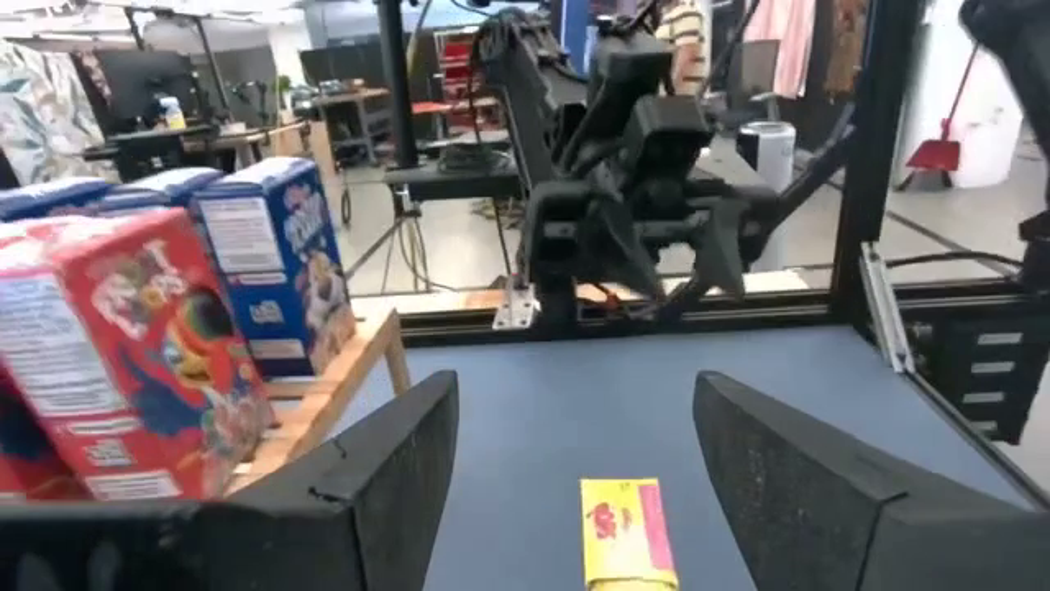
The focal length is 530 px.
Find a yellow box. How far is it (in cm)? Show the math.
Pixel: (629, 563)
Edge pixels: (583, 536), (666, 533)
Apparent size = sqrt((666 - 583)**2 + (536 - 533)**2) = 83 px
Physical size ~ 4.0 cm
Distance from the camera = focal length * physical size / apparent size = 530 * 4.0 / 83 = 25.5 cm
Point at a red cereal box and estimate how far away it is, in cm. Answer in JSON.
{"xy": [122, 343], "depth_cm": 20.1}
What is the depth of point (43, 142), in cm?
437.7
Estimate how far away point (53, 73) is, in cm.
431.6
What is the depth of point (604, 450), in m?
0.495
